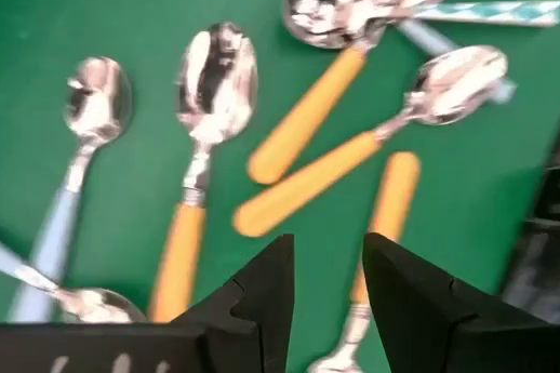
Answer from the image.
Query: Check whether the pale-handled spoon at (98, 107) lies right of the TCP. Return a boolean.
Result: false
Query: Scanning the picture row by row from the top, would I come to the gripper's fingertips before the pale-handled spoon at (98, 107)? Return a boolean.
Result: false
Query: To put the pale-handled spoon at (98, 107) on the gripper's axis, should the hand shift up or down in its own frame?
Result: up
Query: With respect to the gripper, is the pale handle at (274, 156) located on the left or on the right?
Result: left
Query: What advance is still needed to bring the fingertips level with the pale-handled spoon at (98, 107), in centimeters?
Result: 8.2 centimeters
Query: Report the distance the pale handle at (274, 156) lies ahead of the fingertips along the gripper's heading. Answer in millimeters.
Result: 97 millimeters
